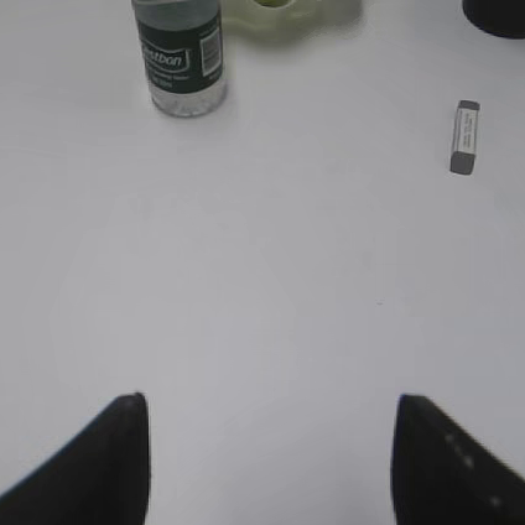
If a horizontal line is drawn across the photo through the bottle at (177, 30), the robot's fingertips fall below it.
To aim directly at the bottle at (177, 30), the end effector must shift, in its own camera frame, up.
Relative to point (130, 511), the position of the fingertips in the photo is higher.
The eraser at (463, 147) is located 37.0 cm from the end effector's fingertips.
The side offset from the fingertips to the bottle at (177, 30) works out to 5.6 cm left.
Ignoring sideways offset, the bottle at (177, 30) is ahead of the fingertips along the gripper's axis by 32.9 cm.
